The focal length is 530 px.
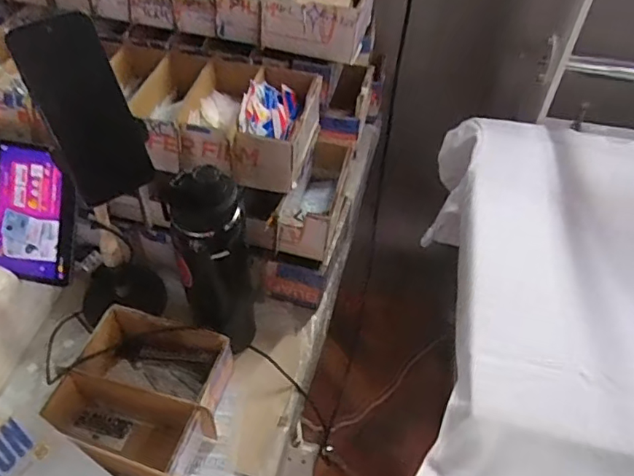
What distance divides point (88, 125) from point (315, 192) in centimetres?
34.2

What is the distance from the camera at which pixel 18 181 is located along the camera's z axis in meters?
0.620

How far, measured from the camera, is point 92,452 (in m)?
0.518

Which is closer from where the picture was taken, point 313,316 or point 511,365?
point 511,365

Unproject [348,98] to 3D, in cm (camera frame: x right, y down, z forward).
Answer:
(5.7, -25.0, 95.8)

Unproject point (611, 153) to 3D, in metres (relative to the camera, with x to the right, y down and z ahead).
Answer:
(0.435, -0.125, 0.799)

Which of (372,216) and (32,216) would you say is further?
(372,216)

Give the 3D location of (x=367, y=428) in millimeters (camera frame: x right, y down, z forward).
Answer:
(130, 490, 1389)

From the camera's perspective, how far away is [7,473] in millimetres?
498

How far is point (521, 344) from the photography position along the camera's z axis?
0.568 m

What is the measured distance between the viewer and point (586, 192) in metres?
0.743

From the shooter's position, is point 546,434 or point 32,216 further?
point 32,216

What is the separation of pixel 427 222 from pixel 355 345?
412mm

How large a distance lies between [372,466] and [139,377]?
89.2 centimetres

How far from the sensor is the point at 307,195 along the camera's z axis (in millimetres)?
761

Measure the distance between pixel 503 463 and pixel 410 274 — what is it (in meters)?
0.994

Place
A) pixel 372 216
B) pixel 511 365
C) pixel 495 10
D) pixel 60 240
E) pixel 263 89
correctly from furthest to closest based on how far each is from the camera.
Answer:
pixel 372 216 → pixel 495 10 → pixel 263 89 → pixel 60 240 → pixel 511 365

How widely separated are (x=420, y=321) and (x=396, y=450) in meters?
0.349

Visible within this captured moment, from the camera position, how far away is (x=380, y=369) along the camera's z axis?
1535 mm

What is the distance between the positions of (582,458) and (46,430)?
1.669ft

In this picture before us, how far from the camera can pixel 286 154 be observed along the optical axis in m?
0.623

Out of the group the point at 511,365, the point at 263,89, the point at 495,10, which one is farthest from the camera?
the point at 495,10

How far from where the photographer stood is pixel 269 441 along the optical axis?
2.012ft
